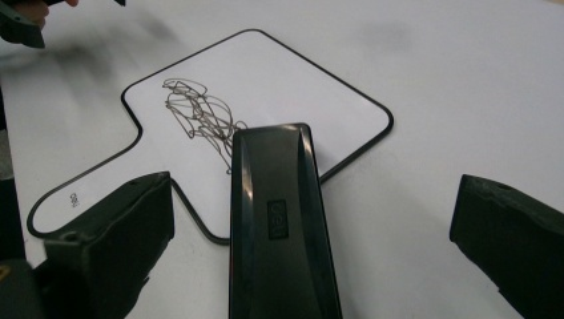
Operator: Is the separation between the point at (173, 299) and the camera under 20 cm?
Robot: yes
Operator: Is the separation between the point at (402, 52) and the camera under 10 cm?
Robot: no
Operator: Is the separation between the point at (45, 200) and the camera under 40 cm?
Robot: yes
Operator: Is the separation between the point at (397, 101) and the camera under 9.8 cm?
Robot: no
